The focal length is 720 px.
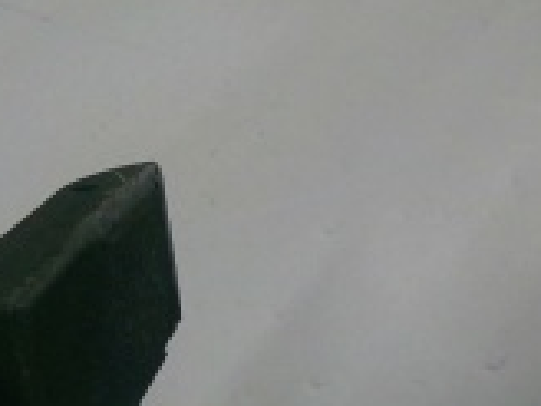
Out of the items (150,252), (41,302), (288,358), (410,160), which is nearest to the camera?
(41,302)

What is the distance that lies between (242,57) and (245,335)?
104mm

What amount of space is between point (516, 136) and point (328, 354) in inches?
2.76

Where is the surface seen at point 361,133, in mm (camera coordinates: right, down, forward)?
(25, -18, 191)

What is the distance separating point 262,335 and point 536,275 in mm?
62

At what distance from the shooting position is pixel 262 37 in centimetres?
23.9

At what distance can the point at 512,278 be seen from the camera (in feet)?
0.47

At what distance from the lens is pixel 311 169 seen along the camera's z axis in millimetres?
190

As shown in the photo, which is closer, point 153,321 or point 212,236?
point 153,321

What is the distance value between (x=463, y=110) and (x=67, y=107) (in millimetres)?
137

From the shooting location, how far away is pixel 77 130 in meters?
0.24

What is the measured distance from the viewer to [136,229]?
0.10m

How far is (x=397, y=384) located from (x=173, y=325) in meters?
0.05

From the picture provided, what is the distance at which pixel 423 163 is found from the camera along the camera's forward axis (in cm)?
17.6

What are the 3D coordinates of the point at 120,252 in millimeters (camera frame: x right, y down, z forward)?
(-19, 7, 97)

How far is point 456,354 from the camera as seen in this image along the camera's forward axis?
5.47 inches

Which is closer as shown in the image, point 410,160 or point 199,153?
point 410,160

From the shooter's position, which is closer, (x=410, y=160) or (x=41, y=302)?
(x=41, y=302)

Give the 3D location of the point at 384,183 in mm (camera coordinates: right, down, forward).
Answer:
(28, -5, 177)

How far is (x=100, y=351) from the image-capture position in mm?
91

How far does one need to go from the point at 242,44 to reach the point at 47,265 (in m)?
0.17

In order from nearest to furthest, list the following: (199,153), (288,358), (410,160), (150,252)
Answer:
1. (150,252)
2. (288,358)
3. (410,160)
4. (199,153)

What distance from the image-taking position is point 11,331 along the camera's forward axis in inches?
2.95
